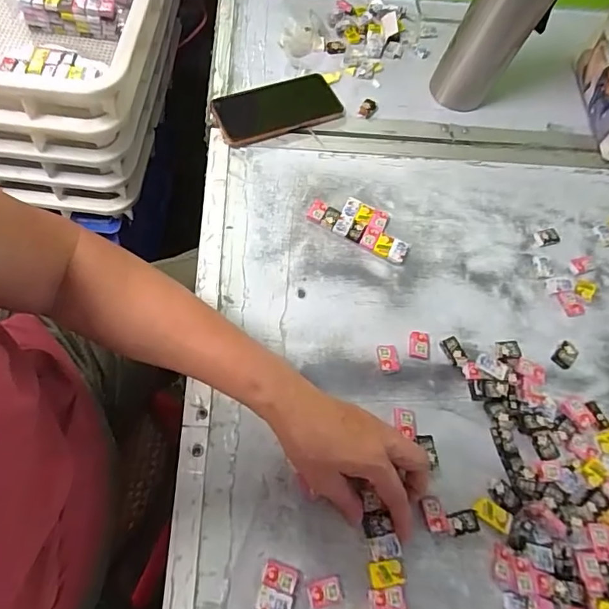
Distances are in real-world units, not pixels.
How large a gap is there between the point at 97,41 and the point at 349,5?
374mm

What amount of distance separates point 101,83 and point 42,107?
0.315 ft

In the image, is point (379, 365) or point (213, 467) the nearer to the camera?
point (213, 467)

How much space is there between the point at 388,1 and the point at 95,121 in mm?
478

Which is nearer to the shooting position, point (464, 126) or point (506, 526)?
point (506, 526)

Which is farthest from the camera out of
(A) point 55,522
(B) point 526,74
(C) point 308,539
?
(B) point 526,74

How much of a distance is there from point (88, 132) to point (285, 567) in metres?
0.494

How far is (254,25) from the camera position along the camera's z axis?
2.165 ft

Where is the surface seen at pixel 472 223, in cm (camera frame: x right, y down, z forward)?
(19.7, -10.3, 60.2)

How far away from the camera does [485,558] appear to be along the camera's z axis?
479 millimetres

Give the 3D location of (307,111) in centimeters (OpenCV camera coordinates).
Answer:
(0.3, -25.4, 60.6)

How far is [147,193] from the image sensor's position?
129.8cm

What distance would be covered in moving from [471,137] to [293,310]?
34.4cm

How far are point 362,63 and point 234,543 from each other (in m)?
0.593

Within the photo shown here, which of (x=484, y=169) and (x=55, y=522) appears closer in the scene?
(x=55, y=522)

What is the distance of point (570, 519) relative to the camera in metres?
0.493

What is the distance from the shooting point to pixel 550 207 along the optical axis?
0.624 metres

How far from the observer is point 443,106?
66.6cm

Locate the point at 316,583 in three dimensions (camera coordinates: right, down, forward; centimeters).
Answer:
(0.5, 21.5, 44.4)

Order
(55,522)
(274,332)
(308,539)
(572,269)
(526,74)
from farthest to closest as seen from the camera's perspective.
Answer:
(526,74)
(572,269)
(274,332)
(308,539)
(55,522)

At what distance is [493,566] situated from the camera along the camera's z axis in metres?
0.478

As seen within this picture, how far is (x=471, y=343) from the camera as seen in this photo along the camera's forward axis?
1.793 ft

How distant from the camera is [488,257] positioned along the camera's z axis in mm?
588
